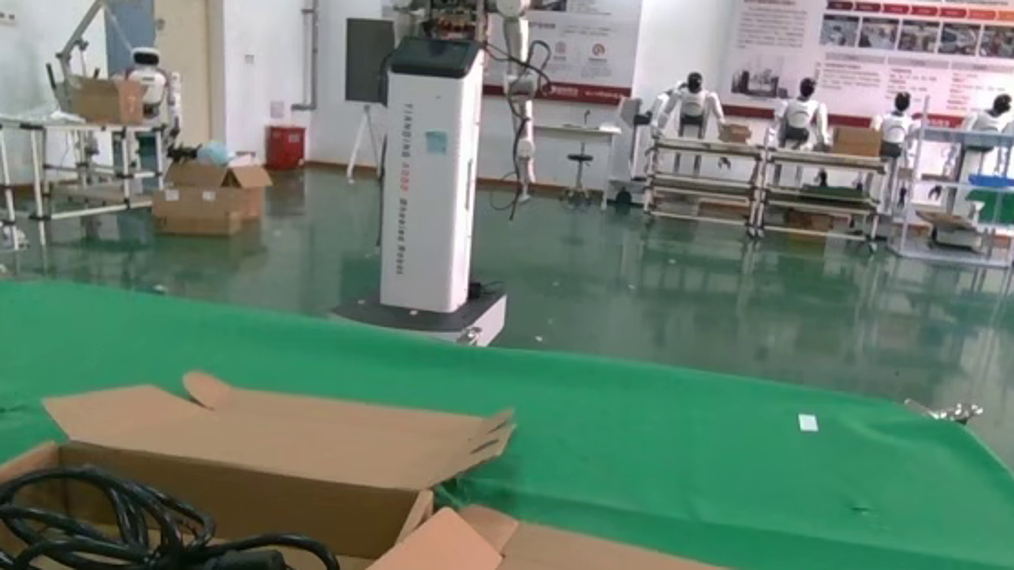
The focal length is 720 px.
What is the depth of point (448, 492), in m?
0.512
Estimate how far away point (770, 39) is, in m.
6.236
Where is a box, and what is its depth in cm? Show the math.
Location: (205, 201)
Edges: (154, 195), (262, 204)
Span in the image = √((262 − 154)² + (204 − 195)²) = 108 px
Physical span ≈ 74.1 cm
Depth = focal length × physical span / span in the image = 720 × 74.1 / 108 = 494.0 cm
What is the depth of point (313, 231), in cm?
507.5
